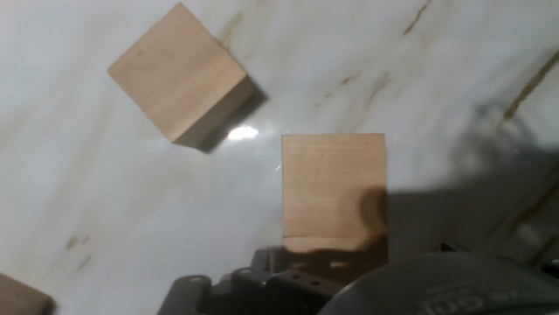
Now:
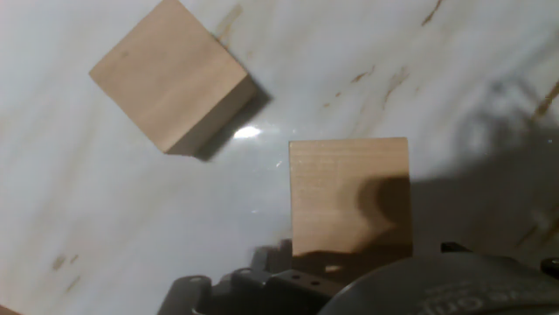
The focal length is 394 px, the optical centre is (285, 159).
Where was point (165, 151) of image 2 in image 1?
[173, 141]
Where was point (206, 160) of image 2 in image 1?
[208, 152]
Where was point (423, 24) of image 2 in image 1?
[404, 33]
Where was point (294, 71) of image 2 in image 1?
[289, 73]
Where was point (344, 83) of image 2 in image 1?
[333, 85]
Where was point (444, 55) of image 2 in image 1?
[423, 62]
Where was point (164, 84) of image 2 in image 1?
[173, 81]
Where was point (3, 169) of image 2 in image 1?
[23, 156]
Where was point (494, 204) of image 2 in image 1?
[466, 197]
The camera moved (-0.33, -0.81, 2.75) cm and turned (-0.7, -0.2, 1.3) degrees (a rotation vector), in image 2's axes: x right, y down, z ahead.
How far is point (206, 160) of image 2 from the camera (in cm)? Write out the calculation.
Same point in image 1: (208, 152)
Lens distortion: small
Corrected for the turn = (208, 152) rotated by (0.7, 0.2, -1.3) degrees = (209, 149)
Shift in y = 149 - 160 = -11 px
Pixels from centre = 149 - 159 = -10 px
Depth = (focal length × move down - pixels from centre × move ahead) / shift = (394 × (-0.81) - (-10) × 2.75) / (-11) = (-319.14 - (-27.5)) / (-11) = -291.64 / (-11) = 26.5 cm
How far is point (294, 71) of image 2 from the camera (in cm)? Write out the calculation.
Same point in image 1: (289, 73)
Lens distortion: small
Corrected for the turn = (289, 73) rotated by (0.7, 0.2, -1.3) degrees = (288, 68)
Shift in x = 288 - 294 = -6 px, too small to triangulate
Depth by eye ≈ 25.7 cm
